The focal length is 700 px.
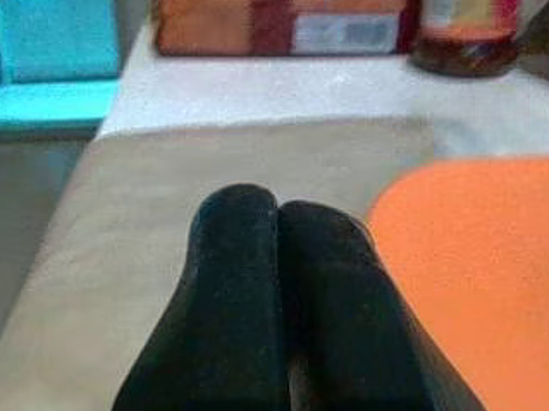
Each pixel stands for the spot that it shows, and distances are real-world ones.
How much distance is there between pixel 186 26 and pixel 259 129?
142mm

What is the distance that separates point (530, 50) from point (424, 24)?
0.284 ft

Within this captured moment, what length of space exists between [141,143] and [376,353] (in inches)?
10.97

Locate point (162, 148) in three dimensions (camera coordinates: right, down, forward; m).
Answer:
(-0.053, -0.027, 0.326)

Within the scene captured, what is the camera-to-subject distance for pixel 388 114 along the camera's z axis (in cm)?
37.2

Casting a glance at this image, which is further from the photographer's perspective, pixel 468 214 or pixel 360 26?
pixel 360 26

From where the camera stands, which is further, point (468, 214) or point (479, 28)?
point (479, 28)

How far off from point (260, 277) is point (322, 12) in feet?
1.286

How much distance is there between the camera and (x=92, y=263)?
0.239m

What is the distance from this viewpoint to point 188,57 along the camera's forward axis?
1.530 feet

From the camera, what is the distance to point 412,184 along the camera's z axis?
0.810ft

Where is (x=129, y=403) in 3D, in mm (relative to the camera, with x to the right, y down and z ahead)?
(-14, 19, 66)

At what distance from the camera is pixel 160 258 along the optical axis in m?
0.242

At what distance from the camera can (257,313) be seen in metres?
0.071

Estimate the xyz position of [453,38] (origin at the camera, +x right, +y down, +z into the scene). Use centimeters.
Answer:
(10.3, -9.7, 41.0)

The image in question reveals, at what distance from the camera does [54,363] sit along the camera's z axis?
19.3 cm

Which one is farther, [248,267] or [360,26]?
[360,26]

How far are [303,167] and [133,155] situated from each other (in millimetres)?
79

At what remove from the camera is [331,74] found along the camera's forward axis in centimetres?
43.2

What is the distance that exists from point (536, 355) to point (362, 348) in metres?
0.131

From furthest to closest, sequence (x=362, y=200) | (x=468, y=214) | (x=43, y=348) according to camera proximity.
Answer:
(x=362, y=200) → (x=468, y=214) → (x=43, y=348)

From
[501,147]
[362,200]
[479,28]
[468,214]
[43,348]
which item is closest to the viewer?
[43,348]

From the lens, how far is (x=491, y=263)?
0.217 metres
